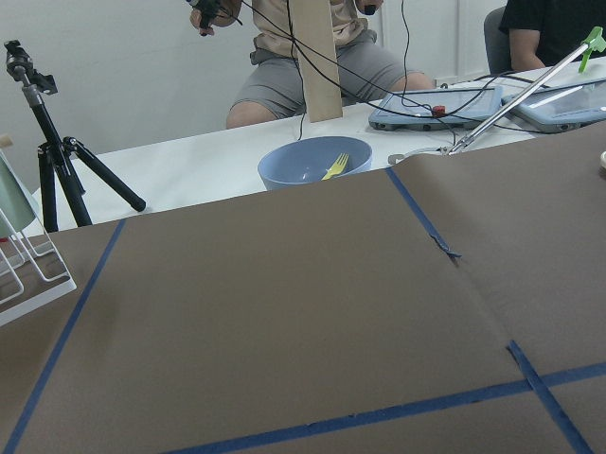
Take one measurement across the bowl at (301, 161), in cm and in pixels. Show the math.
Real size ≈ 19.5 cm
Edge pixels: (258, 170), (370, 148)
Size in pixels = √((370 - 258)² + (170 - 148)²) = 114 px
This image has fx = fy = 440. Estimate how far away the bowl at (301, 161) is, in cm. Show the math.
Depth = focal length × real size / size in pixels = 440 × 19.5 / 114 = 75.3 cm
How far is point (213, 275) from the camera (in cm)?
49.3
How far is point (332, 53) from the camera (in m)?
1.112
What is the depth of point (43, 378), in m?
0.400
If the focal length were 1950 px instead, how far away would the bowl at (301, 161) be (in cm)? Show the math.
Depth = focal length × real size / size in pixels = 1950 × 19.5 / 114 = 333.6 cm
